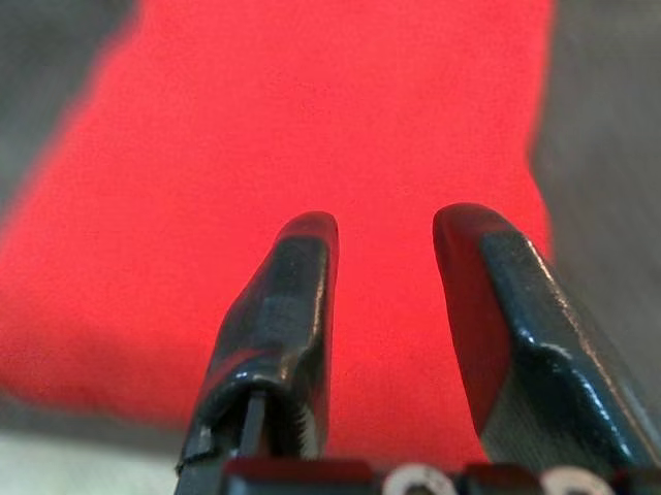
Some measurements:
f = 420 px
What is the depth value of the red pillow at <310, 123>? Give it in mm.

Maybe 261 mm.

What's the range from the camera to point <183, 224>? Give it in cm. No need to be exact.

That's 23 cm.

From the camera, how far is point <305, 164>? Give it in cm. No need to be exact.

Its depth is about 25 cm.

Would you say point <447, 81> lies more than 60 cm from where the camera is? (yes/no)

no

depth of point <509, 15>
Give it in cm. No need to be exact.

Point <509, 15> sits about 34 cm away.

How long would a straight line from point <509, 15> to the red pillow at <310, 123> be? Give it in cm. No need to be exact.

Roughly 21 cm.

